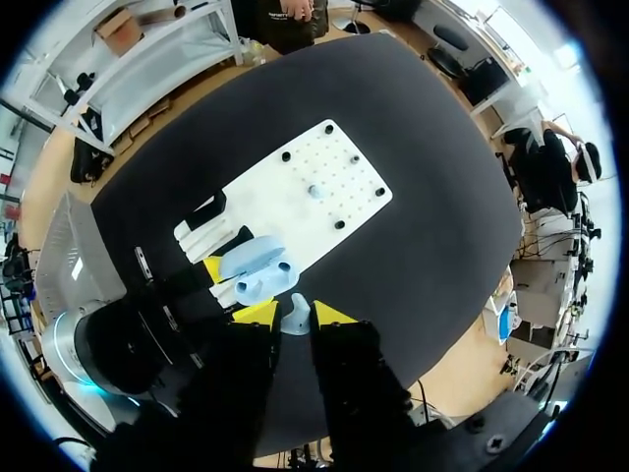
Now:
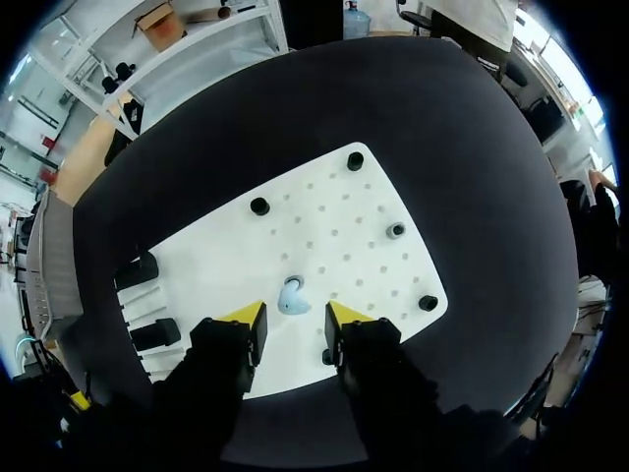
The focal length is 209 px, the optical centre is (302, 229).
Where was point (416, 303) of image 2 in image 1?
[373, 193]
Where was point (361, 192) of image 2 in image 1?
[334, 144]
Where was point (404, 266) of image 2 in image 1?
[363, 176]
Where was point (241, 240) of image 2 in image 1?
[278, 176]
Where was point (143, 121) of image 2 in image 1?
[104, 127]
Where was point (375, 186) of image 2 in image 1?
[341, 140]
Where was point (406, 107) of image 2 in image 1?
[352, 94]
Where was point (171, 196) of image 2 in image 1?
[218, 162]
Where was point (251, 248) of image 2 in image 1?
[284, 178]
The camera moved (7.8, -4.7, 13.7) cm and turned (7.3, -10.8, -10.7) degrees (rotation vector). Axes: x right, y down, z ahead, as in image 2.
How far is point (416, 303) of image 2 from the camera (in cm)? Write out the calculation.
In image 1: (373, 193)
Lens distortion: too large to triangulate
Depth by eye ~ 13.2 cm
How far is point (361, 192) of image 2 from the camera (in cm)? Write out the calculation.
In image 1: (334, 144)
Lens distortion: too large to triangulate
Depth by eye ~ 15.3 cm
